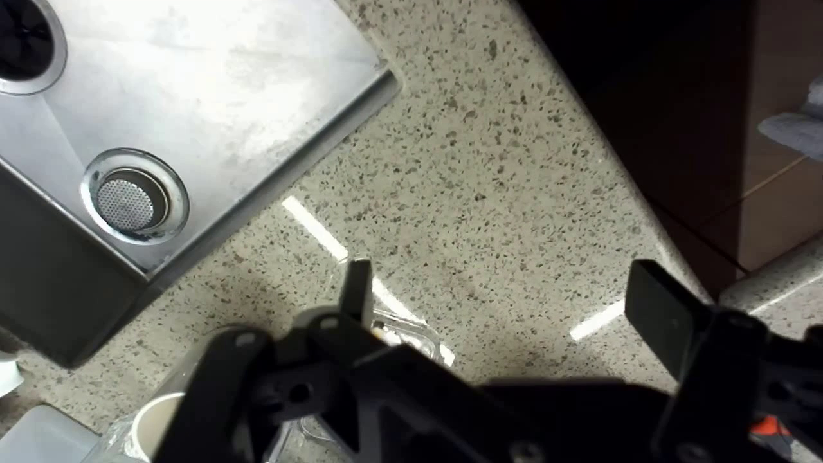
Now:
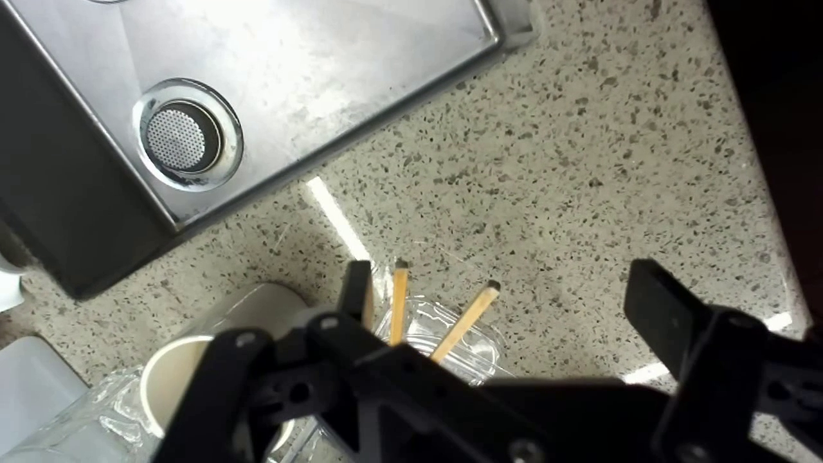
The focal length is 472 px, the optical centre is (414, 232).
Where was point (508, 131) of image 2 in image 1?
[395, 169]
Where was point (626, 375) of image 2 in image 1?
[545, 343]
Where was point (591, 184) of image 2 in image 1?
[477, 198]
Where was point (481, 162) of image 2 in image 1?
[379, 198]
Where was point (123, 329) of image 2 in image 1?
[115, 385]
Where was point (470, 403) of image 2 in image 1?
on the gripper
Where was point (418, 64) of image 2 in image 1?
[326, 97]
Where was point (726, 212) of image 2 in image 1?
[594, 200]
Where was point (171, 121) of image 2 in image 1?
[117, 190]
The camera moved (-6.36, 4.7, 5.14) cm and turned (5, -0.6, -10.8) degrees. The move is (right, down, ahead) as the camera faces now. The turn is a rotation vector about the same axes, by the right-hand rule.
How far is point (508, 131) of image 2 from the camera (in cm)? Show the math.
Same point in image 1: (395, 169)
Lens distortion: small
Corrected for the turn = (395, 169) rotated by (-5, 0.6, 10.8) degrees = (408, 208)
Disparity in x = 408 - 508 = -100 px
Pixels from centre = 408 - 414 = -6 px
Depth = (focal length * move right - pixels from centre * move ahead) / disparity = (472 * (-6.36) - (-6) * 5.14) / (-100) = (-3001.92 - (-30.84)) / (-100) = -2971.08 / (-100) = 29.7 cm
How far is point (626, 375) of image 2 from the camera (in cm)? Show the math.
Same point in image 1: (545, 343)
Lens distortion: small
Corrected for the turn = (545, 343) rotated by (-5, 0.6, 10.8) degrees = (526, 412)
Disparity in x = 526 - 626 = -100 px
Pixels from centre = 526 - 414 = 112 px
Depth = (focal length * move right - pixels from centre * move ahead) / disparity = (472 * (-6.36) - 112 * 5.14) / (-100) = (-3001.92 - 575.68) / (-100) = -3577.6 / (-100) = 35.8 cm
